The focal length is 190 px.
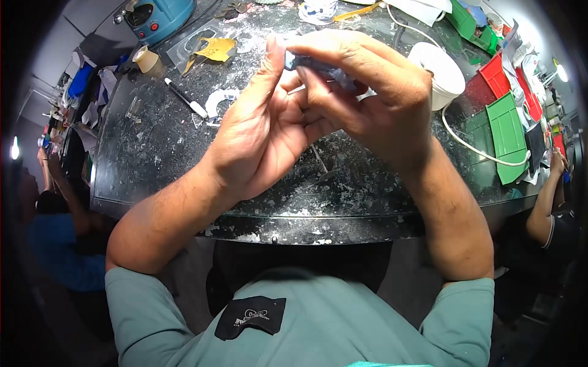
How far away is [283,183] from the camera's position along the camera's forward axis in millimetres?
215

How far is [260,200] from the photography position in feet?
0.700

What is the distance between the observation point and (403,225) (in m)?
0.206

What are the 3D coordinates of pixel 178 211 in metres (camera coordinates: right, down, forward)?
(-0.110, 0.030, 0.146)

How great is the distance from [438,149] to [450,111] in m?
0.165

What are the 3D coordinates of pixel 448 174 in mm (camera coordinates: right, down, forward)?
(143, -5, 139)

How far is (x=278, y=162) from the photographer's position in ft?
0.544

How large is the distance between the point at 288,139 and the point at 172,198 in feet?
0.395

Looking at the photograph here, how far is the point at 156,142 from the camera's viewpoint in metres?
0.228

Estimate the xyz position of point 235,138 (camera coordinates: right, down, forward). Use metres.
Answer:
(-0.044, -0.028, 0.123)

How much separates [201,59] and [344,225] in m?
0.340

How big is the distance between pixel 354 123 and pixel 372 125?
13 mm

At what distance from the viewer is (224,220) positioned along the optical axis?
0.703ft

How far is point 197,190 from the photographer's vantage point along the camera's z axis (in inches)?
5.72

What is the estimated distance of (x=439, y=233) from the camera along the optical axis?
0.529ft

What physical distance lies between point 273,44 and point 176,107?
220 millimetres

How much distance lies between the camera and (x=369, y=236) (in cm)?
20.6
